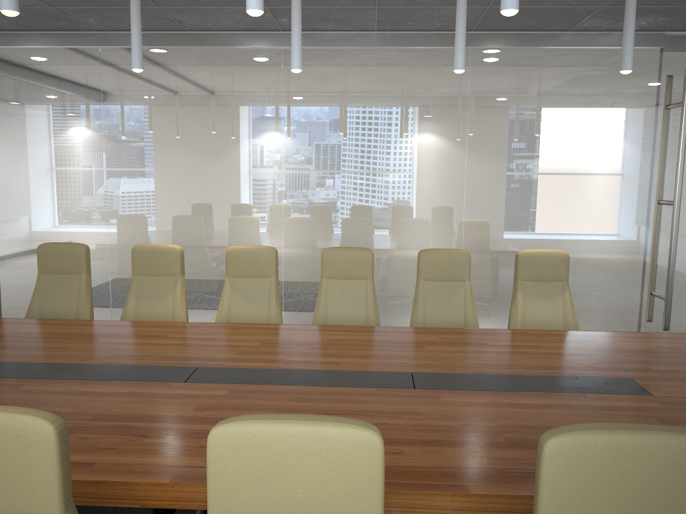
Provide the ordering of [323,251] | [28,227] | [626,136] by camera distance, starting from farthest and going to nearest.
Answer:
[28,227], [626,136], [323,251]

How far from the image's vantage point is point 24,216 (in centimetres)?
676

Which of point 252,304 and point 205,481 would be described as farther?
point 252,304

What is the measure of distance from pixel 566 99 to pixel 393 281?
2.68 metres

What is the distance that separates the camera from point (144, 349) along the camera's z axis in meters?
3.73

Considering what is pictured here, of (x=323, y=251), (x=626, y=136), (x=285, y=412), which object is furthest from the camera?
(x=626, y=136)

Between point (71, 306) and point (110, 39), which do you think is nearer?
point (71, 306)

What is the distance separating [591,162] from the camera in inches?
252

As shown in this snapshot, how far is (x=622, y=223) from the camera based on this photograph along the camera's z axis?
6.46 meters

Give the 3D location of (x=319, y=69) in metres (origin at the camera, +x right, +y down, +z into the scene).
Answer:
(-0.26, -2.02, 6.39)

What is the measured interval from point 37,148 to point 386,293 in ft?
13.9

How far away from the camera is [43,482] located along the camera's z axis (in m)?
1.47

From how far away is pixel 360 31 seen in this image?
6.27 metres

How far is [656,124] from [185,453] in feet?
19.7

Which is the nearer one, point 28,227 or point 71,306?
point 71,306

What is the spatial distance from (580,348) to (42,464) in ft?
10.9

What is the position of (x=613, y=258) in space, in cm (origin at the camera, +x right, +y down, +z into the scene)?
(297, 2, 652)

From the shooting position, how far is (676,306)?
6.60 metres

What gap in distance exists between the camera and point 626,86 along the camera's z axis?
6268 millimetres

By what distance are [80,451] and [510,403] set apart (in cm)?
194

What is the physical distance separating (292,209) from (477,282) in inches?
87.4

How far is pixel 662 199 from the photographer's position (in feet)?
21.1

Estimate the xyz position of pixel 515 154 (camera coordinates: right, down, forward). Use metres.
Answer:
(1.86, -1.10, 6.42)
